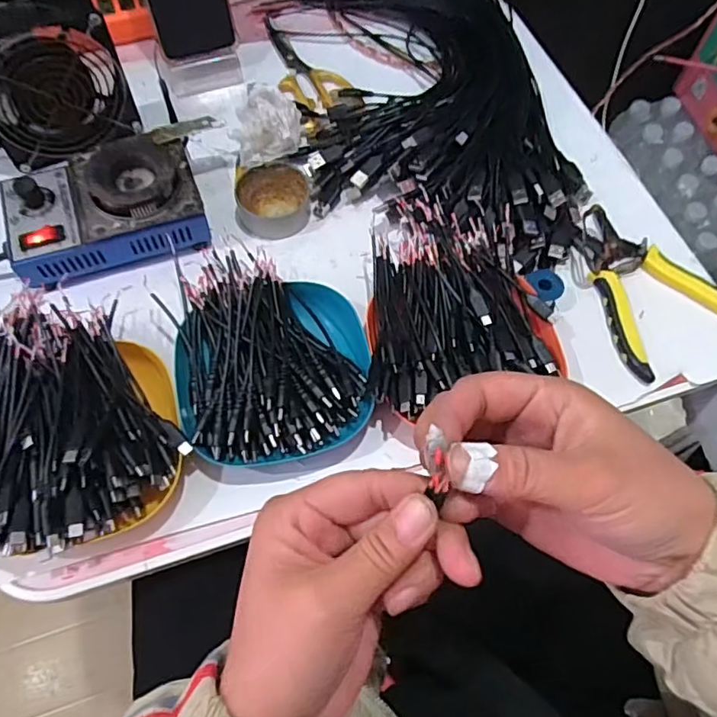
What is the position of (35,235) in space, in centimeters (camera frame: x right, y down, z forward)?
(-24.6, -9.4, 43.5)

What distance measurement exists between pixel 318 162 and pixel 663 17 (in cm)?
63.6

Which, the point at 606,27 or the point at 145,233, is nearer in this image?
the point at 145,233

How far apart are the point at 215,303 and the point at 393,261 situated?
13.9 centimetres

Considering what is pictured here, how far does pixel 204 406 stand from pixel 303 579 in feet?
0.634

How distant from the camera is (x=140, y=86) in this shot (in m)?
0.583

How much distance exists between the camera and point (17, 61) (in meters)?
0.459

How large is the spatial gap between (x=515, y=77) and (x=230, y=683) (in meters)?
0.557

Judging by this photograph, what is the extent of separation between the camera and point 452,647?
415 mm

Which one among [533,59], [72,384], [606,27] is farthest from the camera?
[606,27]

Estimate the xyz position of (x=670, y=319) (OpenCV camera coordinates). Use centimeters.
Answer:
(25.5, -3.2, 47.1)

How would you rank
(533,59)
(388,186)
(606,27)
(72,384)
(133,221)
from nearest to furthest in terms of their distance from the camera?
(72,384)
(133,221)
(388,186)
(533,59)
(606,27)

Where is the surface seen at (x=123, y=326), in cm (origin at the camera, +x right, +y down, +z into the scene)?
(-18.6, -2.5, 45.3)

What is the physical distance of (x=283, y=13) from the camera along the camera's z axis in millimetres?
629

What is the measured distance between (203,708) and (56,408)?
0.729 feet

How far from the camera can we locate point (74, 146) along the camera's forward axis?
52.5 centimetres

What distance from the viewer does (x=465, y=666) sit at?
39.2 cm

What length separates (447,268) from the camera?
0.427 m

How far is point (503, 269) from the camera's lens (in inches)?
17.72

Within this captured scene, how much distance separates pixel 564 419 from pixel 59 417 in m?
0.304

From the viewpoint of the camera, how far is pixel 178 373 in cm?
40.6

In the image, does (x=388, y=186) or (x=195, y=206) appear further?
(x=388, y=186)

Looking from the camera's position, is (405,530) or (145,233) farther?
(145,233)
